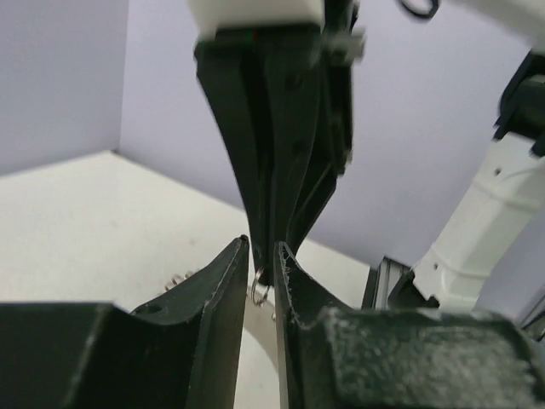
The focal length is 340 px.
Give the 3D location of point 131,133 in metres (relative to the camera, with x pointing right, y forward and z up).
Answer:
(-0.367, 0.878, 0.197)

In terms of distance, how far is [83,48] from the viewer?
700mm

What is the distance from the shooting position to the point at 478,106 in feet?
1.884

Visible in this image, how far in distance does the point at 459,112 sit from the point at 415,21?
173 millimetres

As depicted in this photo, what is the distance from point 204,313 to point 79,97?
0.835 meters

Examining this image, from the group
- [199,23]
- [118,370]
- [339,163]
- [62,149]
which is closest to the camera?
[118,370]

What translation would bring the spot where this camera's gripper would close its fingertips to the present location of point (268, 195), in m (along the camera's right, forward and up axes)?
(0.004, 0.029, 0.024)

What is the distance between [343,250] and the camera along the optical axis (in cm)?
76.5

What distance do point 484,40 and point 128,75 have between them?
75.7cm

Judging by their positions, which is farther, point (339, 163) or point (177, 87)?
point (177, 87)

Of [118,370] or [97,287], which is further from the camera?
[97,287]

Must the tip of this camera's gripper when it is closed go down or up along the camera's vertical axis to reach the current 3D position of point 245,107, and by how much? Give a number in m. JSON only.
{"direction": "up", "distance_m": 0.063}

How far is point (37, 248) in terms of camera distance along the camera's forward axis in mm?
500

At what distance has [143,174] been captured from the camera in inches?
31.70

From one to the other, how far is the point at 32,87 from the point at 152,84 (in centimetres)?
24.8

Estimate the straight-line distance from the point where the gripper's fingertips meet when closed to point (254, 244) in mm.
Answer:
33

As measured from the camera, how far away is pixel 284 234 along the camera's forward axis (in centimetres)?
17.5

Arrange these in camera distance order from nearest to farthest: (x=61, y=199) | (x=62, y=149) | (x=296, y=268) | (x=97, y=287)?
(x=296, y=268), (x=97, y=287), (x=61, y=199), (x=62, y=149)

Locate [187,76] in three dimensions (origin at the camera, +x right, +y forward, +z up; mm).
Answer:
(-190, 764, 302)

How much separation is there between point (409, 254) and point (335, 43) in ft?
2.141

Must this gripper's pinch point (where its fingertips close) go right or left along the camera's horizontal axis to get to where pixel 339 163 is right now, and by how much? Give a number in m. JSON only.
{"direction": "right", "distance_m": 0.047}

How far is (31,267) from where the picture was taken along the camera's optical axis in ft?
1.523

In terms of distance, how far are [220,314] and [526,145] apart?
35.1cm

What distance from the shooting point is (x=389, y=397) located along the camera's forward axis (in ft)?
0.094

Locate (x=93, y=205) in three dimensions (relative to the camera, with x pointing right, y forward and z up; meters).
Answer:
(-0.339, 0.635, 0.005)

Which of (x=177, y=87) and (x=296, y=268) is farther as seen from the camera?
(x=177, y=87)

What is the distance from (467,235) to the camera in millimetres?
348
